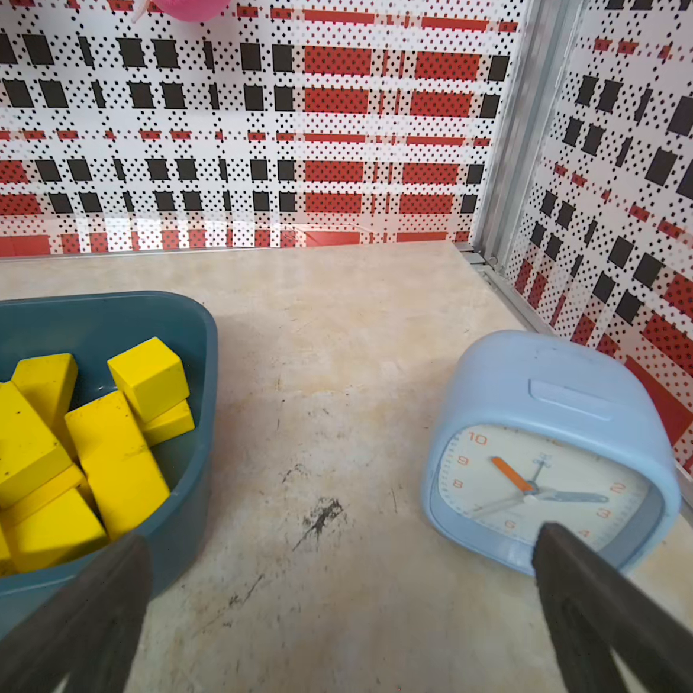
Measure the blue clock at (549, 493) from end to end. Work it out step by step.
Real size ≈ 10.4 cm
Endpoints: (522, 573), (597, 351)
Size in the image = √((597 − 522)² + (573 − 351)²) = 234 px
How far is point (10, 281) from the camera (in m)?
0.380
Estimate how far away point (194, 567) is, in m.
0.193
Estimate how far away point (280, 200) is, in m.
0.480
